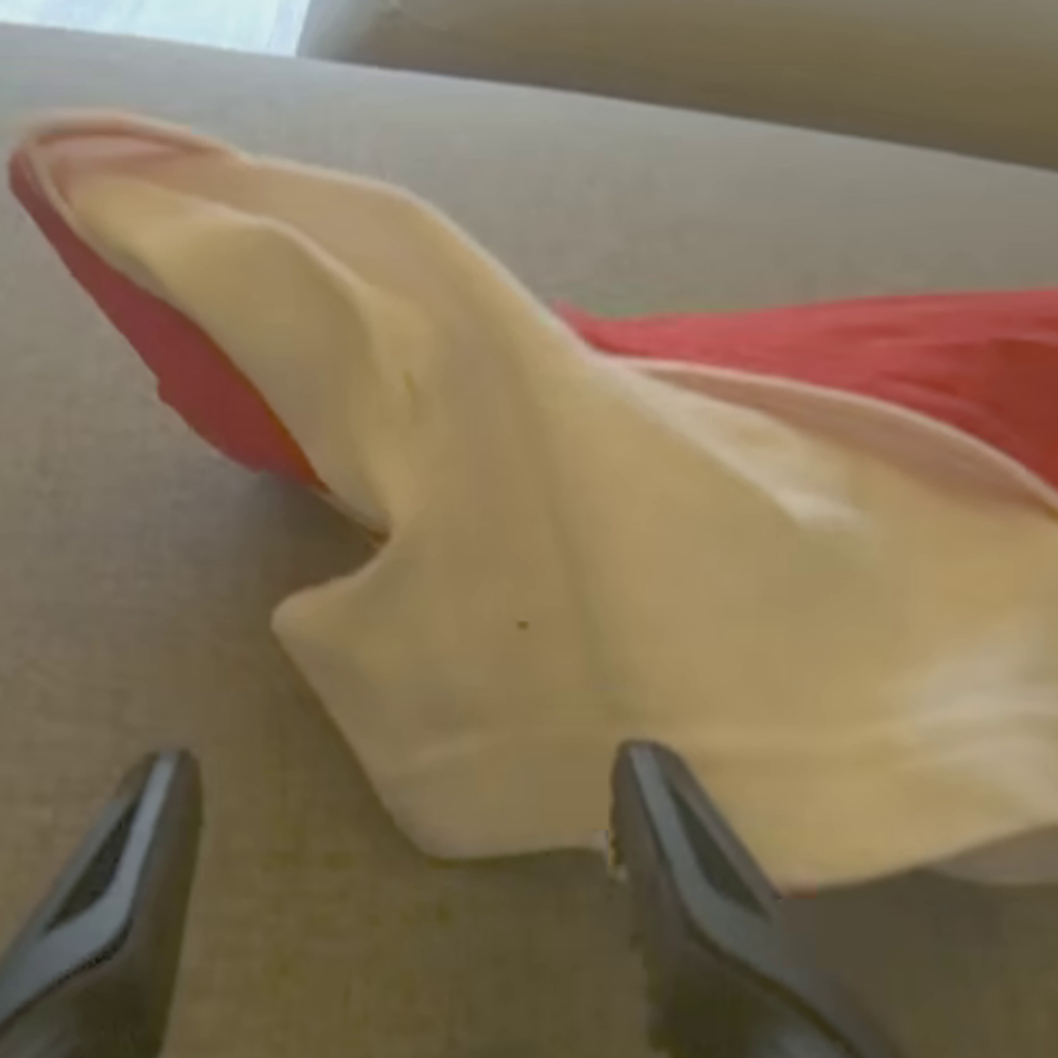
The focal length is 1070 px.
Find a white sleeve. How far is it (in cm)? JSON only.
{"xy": [659, 596], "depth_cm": 11.8}
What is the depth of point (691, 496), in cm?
12.0
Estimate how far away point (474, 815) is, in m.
0.135
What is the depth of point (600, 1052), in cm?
13.2
